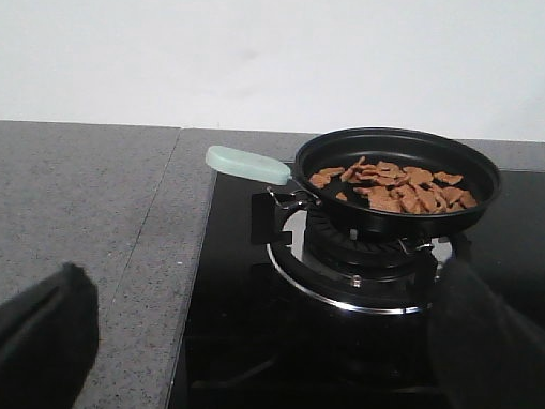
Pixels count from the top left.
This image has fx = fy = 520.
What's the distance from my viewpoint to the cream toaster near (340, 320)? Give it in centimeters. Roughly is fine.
Not in view
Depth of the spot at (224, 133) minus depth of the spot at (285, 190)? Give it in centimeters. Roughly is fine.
24
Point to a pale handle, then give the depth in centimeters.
(246, 165), 37 cm
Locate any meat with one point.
(396, 186)
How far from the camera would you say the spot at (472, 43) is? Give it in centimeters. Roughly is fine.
64
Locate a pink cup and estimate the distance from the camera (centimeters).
Not visible
